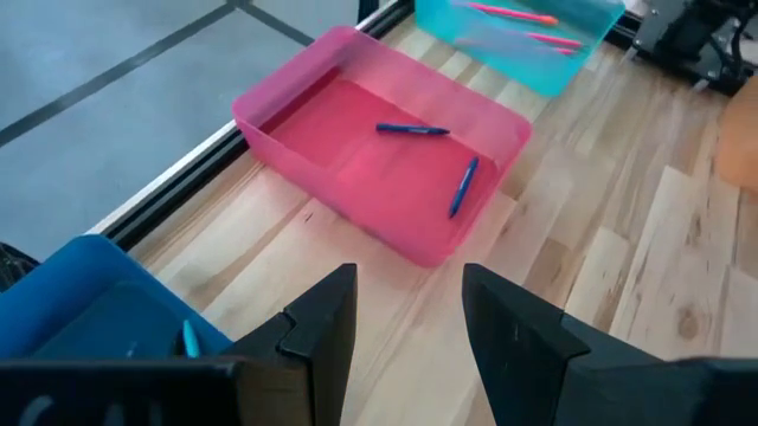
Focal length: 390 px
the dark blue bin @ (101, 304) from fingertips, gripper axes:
left by 250 mm; down by 126 mm; forward by 182 mm
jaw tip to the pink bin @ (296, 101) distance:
394 mm
